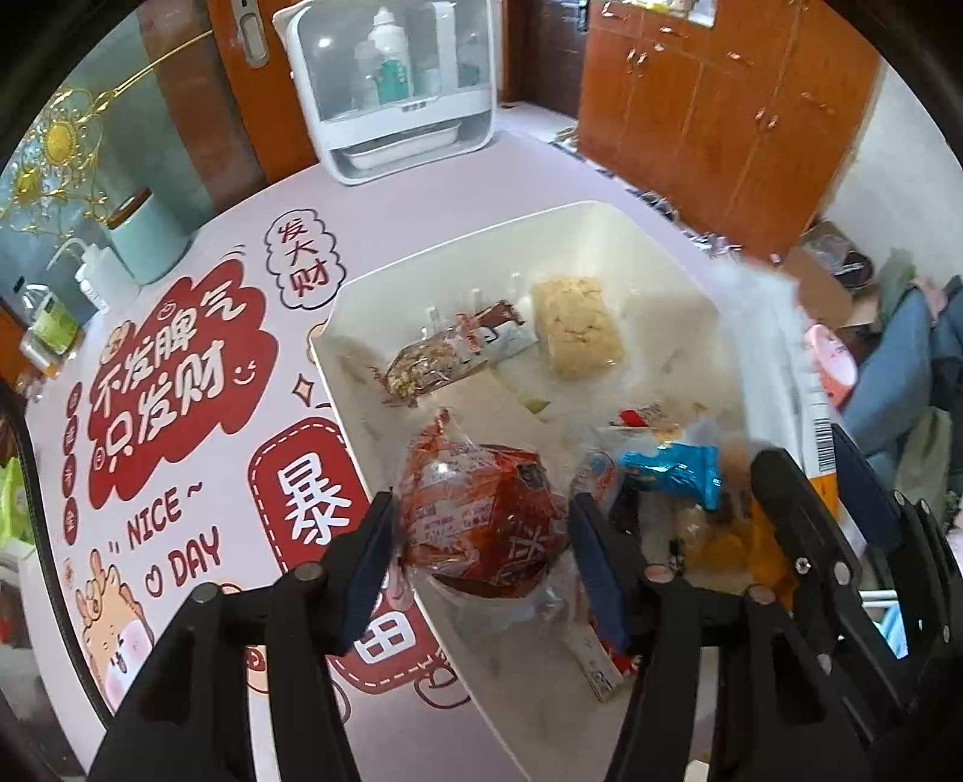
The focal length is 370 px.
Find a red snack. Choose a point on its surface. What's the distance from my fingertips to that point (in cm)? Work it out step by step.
Where the fingertips would meet: pixel (478, 504), depth ≈ 13.1 cm
Red snack: pixel (483, 517), depth ≈ 9.0 cm
Ahead = object depth - fingertip depth = 9.0 - 13.1 = -4.1 cm
Right of the fingertips ≈ 0.1 cm
Down from the fingertips ≈ -0.7 cm
Straight-line distance = √(ahead² + right² + down²) = √((-4.1)² + 0.1² + (-0.7)²) = 4.2 cm
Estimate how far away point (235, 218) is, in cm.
42.1
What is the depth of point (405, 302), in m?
0.248
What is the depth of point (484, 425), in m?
0.205
